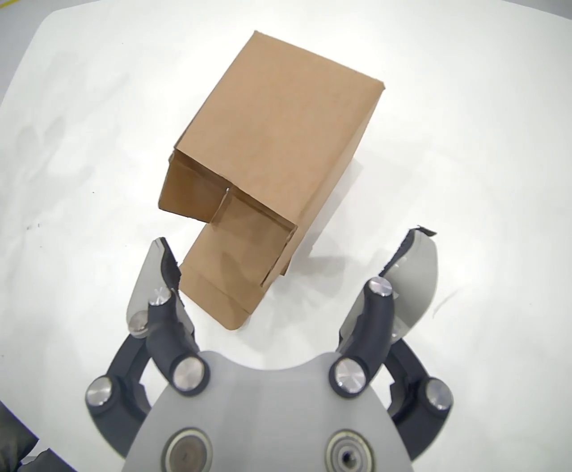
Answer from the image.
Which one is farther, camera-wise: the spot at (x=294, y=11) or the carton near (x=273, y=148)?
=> spot at (x=294, y=11)
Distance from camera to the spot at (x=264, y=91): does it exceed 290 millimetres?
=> no
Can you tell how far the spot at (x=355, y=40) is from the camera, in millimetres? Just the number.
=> 199
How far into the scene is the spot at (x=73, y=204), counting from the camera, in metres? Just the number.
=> 0.241
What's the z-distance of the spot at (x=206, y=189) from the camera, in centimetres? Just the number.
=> 16.6
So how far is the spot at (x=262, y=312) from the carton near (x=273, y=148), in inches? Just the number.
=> 5.4
